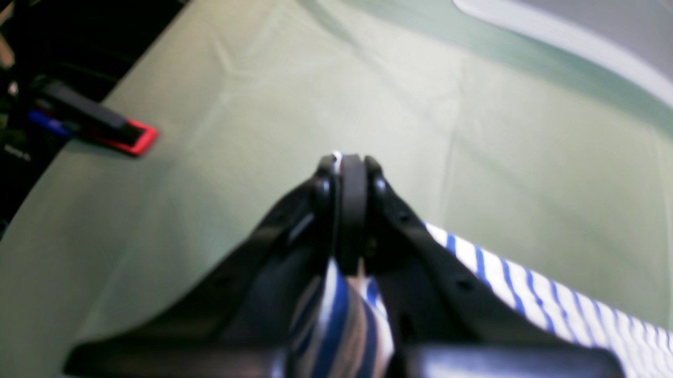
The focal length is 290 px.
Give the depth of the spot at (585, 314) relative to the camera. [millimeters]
236 millimeters
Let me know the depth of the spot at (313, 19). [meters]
0.362 meters
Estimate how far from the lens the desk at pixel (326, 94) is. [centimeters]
31.0 centimeters
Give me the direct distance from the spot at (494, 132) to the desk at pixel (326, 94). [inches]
7.4 inches
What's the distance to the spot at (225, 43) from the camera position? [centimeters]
32.8 centimeters
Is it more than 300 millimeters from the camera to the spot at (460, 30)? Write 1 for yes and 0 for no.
1
